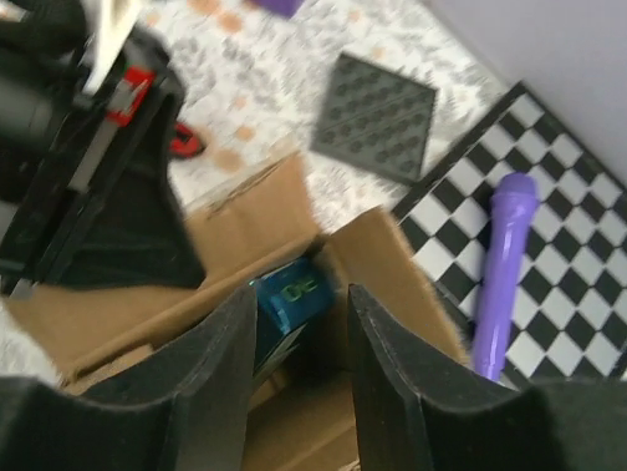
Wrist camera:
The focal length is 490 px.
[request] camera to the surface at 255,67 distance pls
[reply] 56 centimetres
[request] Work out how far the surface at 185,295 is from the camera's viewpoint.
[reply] 26 centimetres
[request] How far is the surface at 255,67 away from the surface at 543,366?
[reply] 46 centimetres
